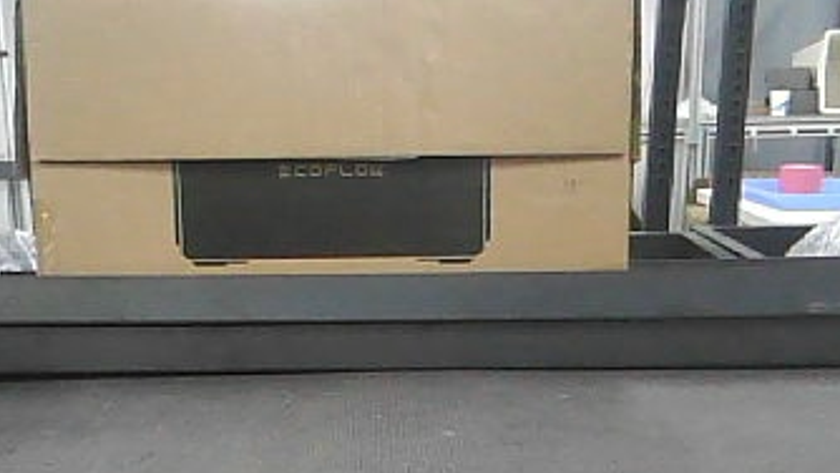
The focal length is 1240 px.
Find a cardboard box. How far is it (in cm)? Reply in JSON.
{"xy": [330, 122], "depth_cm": 89.3}
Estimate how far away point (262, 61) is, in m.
0.887
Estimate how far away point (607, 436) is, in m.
0.776
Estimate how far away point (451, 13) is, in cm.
87.9
